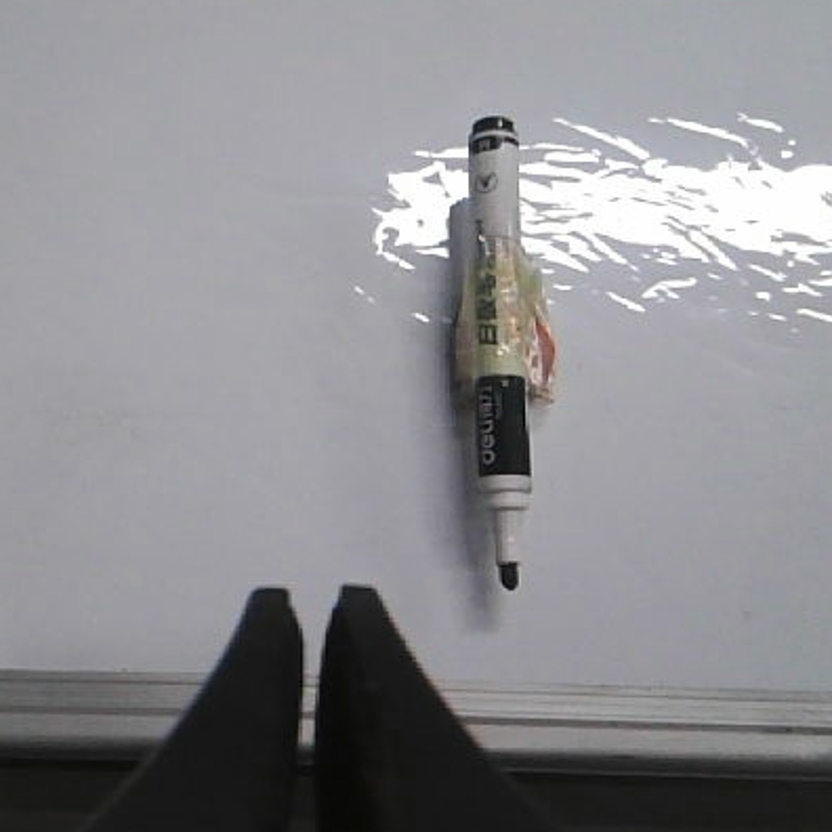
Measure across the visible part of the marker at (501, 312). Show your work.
Real span ≈ 13.5 cm
Edge pixels: (496, 116), (508, 586)
Apparent span = √((508 − 496)² + (586 − 116)²) = 470 px
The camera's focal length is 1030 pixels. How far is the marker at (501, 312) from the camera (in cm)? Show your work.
Distance = focal length × real span ÷ apparent span = 1030 × 13.5 ÷ 470 = 29.6 cm
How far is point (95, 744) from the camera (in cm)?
27.0
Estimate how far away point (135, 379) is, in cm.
30.8
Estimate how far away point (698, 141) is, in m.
0.339
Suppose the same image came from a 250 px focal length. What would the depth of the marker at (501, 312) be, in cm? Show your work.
Distance = focal length × real span ÷ apparent span = 250 × 13.5 ÷ 470 = 7.2 cm
